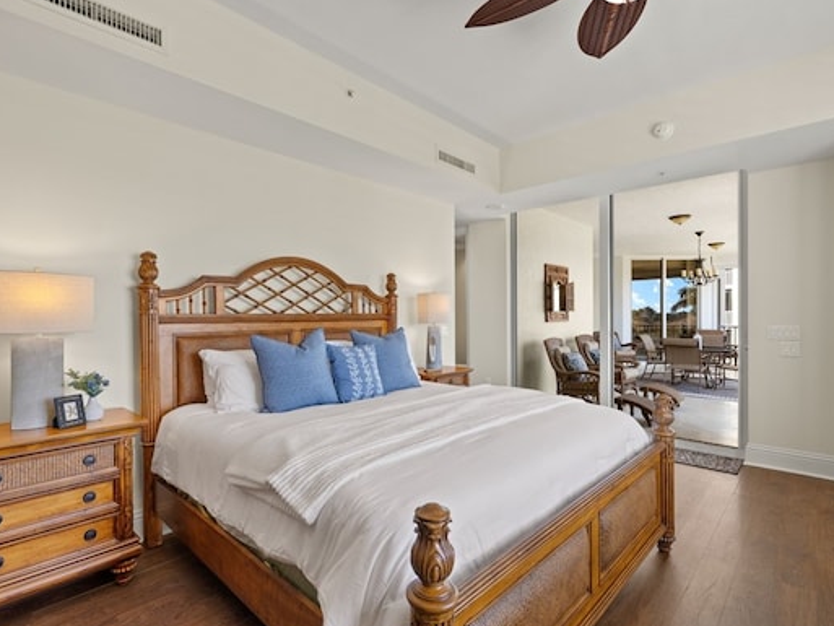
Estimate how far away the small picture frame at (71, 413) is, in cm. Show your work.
Edges: (69, 394), (69, 428)
Actual size ≈ 15.9 cm
Apparent size = 428 − 394 = 34 px
Focal length ≈ 450 px
Distance = focal length × actual size ÷ apparent size = 450 × 15.9 ÷ 34 = 210.4 cm
